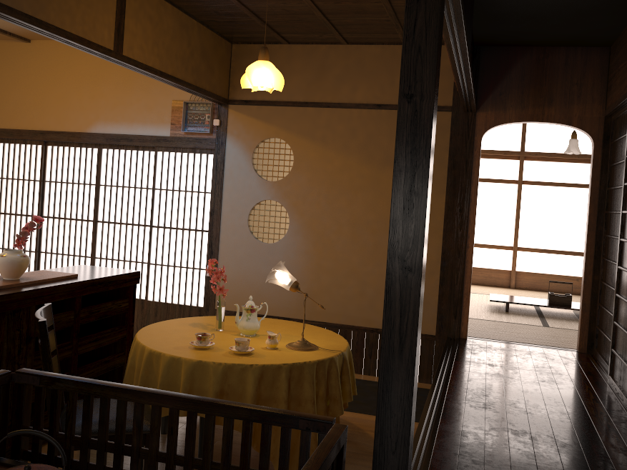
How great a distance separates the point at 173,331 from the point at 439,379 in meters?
1.79

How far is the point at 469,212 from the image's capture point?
18.3 feet

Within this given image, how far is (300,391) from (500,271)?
676cm

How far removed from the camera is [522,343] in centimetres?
557

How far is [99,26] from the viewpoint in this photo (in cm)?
410

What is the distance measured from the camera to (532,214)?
44.0 ft

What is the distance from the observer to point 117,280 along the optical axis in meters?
4.38

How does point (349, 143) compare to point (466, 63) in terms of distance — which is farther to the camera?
point (349, 143)

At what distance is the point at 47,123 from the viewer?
670 cm

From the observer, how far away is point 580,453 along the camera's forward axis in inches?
122

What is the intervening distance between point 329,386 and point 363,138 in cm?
280

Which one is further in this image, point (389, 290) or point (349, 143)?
point (349, 143)

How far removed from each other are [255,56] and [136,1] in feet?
5.65

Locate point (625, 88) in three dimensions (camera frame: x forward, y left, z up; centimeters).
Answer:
(450, -225, 106)

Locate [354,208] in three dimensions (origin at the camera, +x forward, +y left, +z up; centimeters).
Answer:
(585, -38, 24)

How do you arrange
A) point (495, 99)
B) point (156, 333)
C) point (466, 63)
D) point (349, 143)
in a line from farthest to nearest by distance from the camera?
point (349, 143) → point (495, 99) → point (156, 333) → point (466, 63)

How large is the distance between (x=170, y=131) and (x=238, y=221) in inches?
45.2

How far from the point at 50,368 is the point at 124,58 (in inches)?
93.2

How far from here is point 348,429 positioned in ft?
14.6

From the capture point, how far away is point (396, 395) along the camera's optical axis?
1.87 m

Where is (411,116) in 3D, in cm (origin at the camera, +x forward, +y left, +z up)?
(182, -28, 35)

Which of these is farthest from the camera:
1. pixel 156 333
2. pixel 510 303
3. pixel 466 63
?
pixel 510 303

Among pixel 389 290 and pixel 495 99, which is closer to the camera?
pixel 389 290
